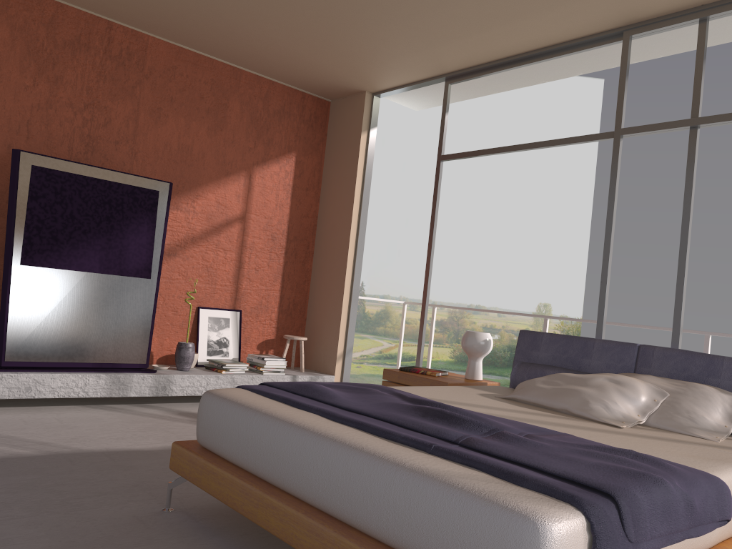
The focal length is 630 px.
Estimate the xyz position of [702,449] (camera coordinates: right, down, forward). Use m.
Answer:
(1.41, 0.73, 2.65)

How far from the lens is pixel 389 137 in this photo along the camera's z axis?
23.5 metres

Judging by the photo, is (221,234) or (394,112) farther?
(394,112)

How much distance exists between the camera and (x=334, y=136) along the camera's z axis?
6.74 metres

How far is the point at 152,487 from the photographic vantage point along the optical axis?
314cm

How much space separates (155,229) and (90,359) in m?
1.15

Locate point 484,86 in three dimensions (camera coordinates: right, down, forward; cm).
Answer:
(111, -176, 596)

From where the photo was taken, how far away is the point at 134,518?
8.91 ft

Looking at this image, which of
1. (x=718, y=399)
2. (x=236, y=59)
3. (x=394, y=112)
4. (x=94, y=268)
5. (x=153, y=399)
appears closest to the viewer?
(x=718, y=399)

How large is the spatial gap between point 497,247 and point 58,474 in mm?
21386

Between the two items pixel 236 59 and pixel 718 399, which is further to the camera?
pixel 236 59

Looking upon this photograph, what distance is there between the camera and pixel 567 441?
2359mm

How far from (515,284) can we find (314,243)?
17.8 meters

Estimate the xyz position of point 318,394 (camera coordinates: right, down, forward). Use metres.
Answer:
(-0.21, 0.53, 2.80)

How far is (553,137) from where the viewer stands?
23.7 m

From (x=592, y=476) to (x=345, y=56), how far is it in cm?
458

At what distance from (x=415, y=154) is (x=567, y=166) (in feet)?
18.7

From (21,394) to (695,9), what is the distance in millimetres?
5232

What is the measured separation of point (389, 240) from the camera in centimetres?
2339

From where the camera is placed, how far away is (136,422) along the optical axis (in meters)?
4.54

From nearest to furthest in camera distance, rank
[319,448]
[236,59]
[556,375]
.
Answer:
[319,448]
[556,375]
[236,59]

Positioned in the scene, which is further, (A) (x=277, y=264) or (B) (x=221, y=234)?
(A) (x=277, y=264)

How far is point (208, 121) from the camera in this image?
5.93 m
